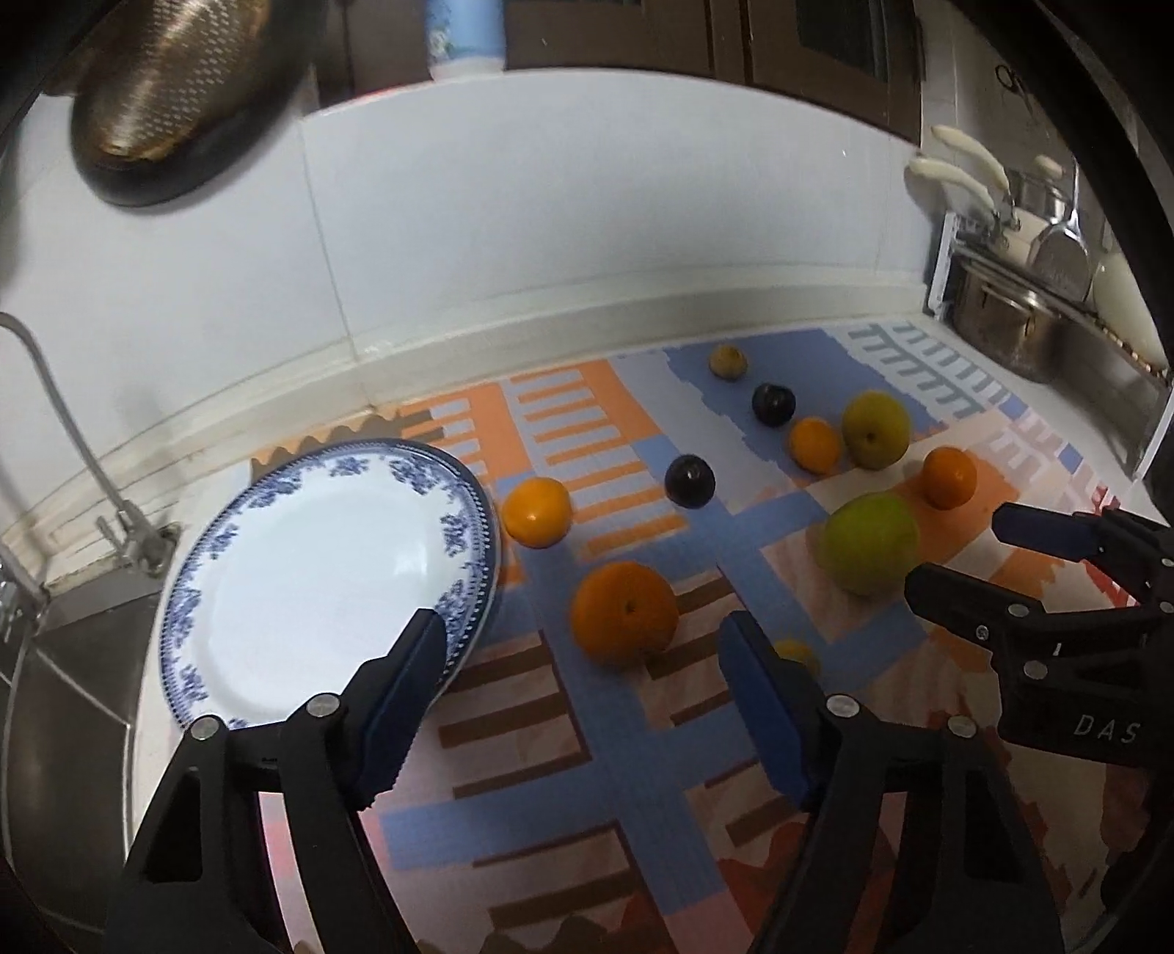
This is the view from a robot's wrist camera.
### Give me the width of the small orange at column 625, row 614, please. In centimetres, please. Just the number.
4

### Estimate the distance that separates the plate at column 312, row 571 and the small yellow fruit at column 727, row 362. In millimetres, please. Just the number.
310

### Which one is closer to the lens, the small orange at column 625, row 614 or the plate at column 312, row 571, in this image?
small orange

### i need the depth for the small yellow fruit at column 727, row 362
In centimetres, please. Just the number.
32

